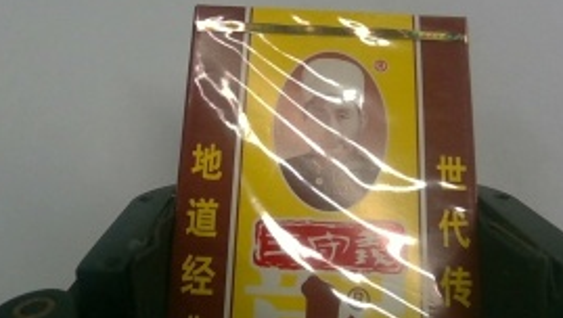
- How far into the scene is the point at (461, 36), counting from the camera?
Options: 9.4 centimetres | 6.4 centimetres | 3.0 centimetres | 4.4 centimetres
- 9.4 centimetres
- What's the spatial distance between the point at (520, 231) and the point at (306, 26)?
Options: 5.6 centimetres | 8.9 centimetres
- 5.6 centimetres
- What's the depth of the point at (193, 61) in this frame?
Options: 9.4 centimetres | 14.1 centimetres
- 9.4 centimetres
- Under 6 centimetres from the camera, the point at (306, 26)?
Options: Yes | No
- No
